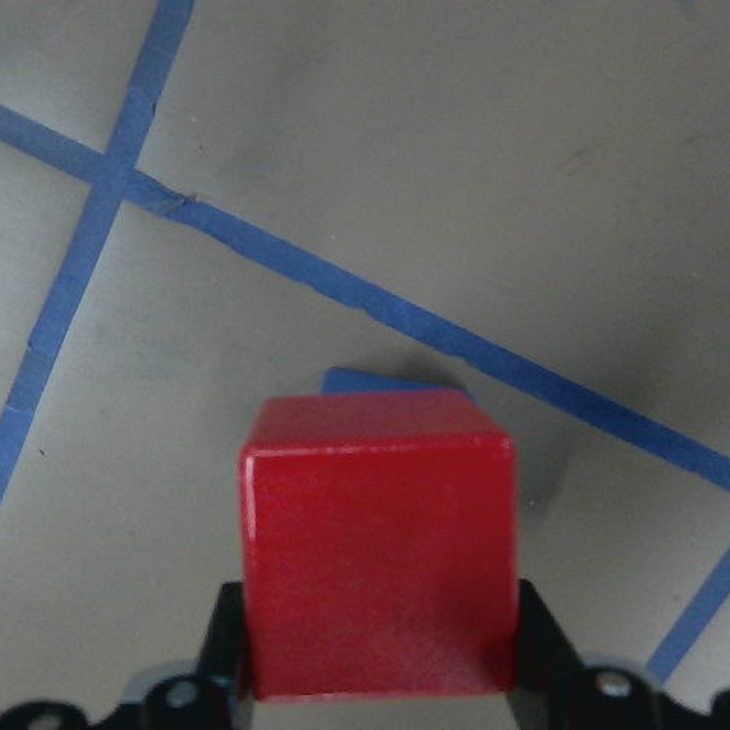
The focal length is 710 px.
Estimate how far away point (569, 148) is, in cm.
20.8
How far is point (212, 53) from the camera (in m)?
0.207
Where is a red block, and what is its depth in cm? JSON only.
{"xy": [377, 495], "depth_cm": 12.5}
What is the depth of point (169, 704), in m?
0.107
